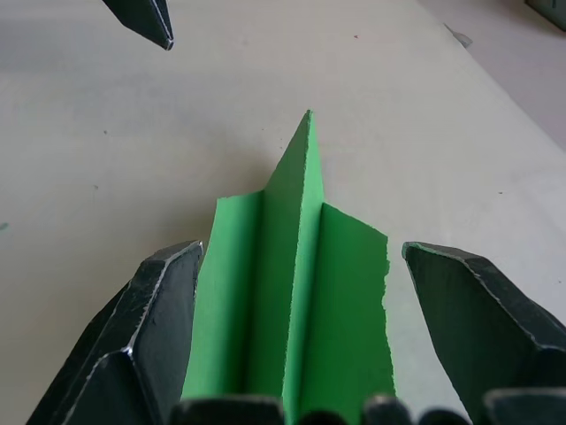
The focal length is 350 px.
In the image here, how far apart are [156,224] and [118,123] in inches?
2.90

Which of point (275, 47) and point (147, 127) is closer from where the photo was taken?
point (147, 127)

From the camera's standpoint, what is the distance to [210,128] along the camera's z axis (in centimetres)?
19.8

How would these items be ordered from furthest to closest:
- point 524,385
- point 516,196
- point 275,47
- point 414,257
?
1. point 275,47
2. point 516,196
3. point 414,257
4. point 524,385

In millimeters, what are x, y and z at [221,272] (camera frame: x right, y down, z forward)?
(-22, 22, 123)

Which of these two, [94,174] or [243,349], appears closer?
[243,349]

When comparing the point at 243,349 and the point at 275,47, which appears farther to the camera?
the point at 275,47

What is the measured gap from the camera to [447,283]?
8.1 centimetres

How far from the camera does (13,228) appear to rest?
15.1 cm

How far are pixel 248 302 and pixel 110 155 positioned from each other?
0.112 meters

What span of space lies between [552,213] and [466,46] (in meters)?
0.164

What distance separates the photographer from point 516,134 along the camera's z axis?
0.223 m

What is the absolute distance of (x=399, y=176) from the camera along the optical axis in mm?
188

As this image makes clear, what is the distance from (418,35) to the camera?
28.0 centimetres

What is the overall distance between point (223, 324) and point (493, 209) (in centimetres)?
15.3

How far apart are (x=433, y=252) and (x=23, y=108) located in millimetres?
221

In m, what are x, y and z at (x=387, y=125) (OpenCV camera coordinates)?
(0.064, -0.052, 0.212)

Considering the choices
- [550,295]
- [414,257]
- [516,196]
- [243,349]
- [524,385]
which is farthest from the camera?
[516,196]

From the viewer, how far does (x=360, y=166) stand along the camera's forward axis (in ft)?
0.620

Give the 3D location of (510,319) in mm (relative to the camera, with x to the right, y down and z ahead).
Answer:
(42, 20, 62)

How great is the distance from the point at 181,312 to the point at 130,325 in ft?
0.065

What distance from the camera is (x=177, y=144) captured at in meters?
0.190

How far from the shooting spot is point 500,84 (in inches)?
10.01
